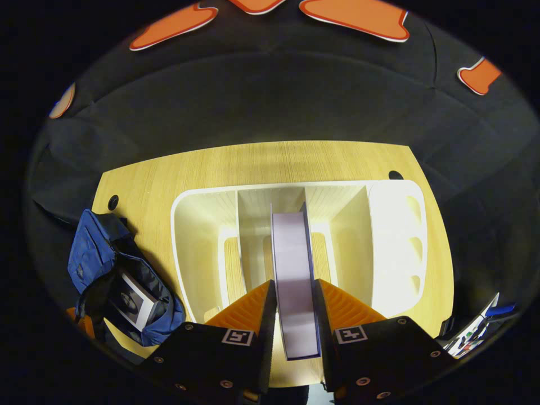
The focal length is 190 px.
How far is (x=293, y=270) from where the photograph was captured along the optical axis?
134 mm

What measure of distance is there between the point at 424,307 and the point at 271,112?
67.4 cm

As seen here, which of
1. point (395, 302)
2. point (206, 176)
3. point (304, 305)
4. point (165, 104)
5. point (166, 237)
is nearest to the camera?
point (304, 305)

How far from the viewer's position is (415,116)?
11.05 inches

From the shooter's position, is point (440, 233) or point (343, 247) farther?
point (440, 233)

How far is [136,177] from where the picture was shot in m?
0.45

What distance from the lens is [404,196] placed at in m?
0.21

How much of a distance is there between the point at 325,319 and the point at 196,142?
1.580 ft

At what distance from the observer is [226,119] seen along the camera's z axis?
1.121ft

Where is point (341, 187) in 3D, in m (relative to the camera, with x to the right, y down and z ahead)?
(0.090, -0.022, 0.215)

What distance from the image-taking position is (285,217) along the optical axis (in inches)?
5.99

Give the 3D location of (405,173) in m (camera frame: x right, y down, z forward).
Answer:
(0.404, -0.104, 0.431)

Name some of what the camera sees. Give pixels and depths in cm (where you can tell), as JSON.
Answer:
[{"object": "book", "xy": [295, 281], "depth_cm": 13.0}, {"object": "bookshelf", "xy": [300, 196], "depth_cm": 23.1}, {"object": "table", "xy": [197, 169], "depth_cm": 44.6}, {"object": "black cloth wall", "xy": [288, 95], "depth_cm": 27.6}, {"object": "blue schoolbag", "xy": [97, 255]}]

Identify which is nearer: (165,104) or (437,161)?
(165,104)

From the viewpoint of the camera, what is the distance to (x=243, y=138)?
0.43 m

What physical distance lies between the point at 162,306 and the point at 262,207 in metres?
0.33

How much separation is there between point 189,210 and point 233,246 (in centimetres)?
15.7

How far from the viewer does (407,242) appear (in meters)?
0.20
